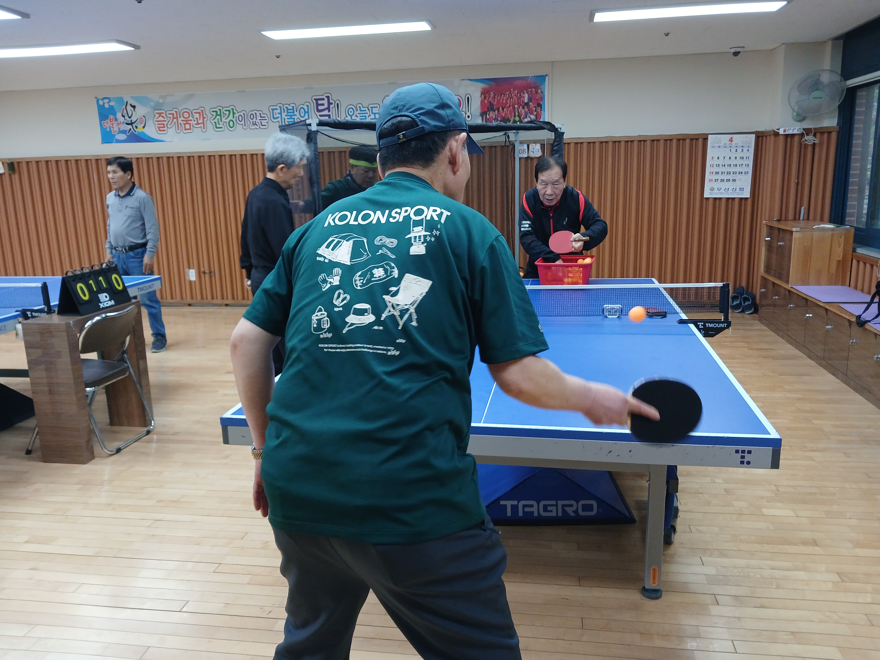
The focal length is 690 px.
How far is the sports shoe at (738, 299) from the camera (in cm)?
706.2
